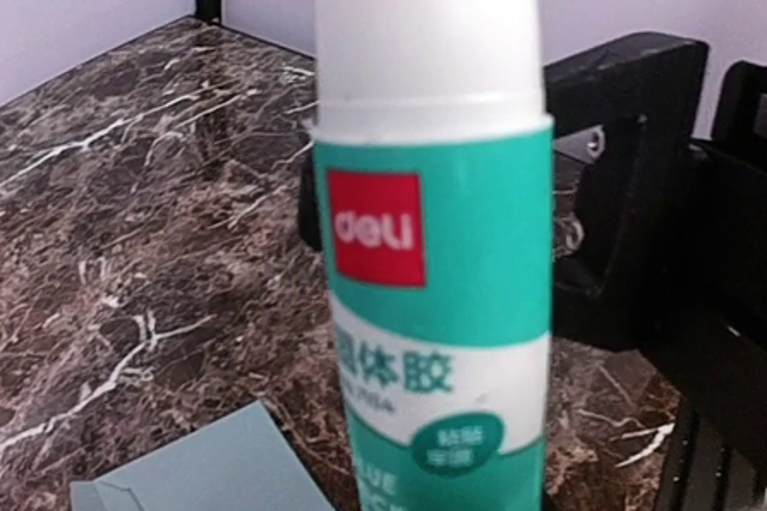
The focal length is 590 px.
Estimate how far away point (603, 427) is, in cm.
35.6
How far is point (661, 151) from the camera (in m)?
0.108
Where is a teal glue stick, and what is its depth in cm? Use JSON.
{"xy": [434, 124], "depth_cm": 4.7}
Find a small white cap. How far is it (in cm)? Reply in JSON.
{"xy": [428, 24], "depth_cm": 4.6}
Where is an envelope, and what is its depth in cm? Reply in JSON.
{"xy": [229, 492], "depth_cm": 28.1}
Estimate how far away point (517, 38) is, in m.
0.049
